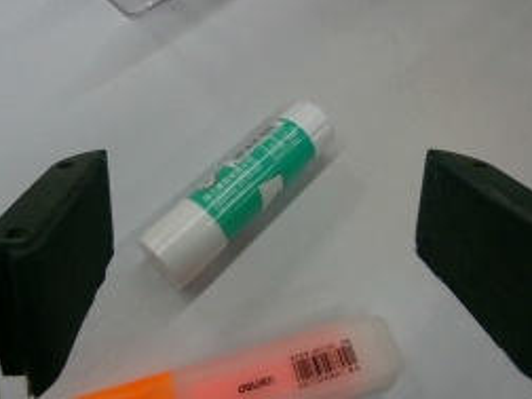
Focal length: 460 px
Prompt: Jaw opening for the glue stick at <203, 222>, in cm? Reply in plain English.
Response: Probably around 2.4 centimeters.

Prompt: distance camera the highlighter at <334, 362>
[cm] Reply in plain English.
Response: About 16.0 centimeters.

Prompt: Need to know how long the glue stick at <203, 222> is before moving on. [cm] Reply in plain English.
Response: Estimated 9.6 centimeters.

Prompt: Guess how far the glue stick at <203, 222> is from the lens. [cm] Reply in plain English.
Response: 17.5 centimeters, roughly.

